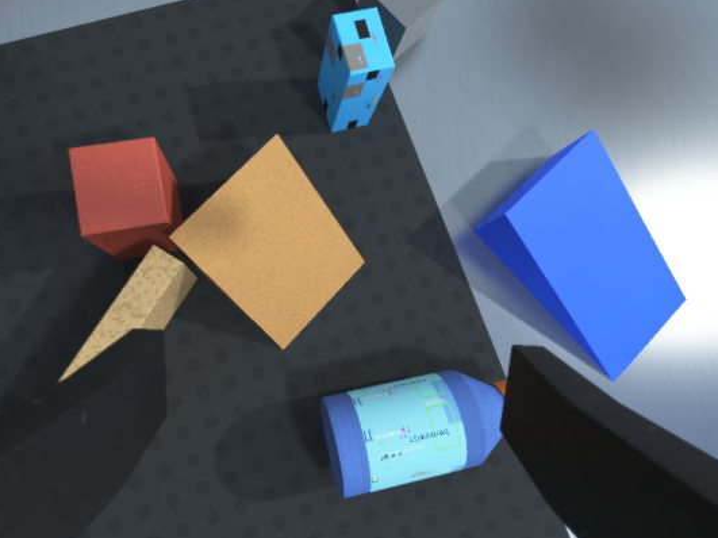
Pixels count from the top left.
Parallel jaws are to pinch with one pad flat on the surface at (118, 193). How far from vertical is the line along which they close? 0 degrees
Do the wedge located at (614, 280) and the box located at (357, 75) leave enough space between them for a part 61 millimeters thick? Yes
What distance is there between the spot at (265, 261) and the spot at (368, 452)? 121 millimeters
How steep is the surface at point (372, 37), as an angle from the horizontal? 0 degrees
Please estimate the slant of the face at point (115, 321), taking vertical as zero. 90 degrees
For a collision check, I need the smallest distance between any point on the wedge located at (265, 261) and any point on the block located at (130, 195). 6 millimeters
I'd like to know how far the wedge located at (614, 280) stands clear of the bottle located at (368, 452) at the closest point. 64 millimeters
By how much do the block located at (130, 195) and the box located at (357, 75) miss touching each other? 111 millimeters
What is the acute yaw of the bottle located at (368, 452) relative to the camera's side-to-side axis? 12 degrees
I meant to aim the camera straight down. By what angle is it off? 15 degrees
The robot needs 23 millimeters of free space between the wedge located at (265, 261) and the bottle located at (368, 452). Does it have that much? Yes
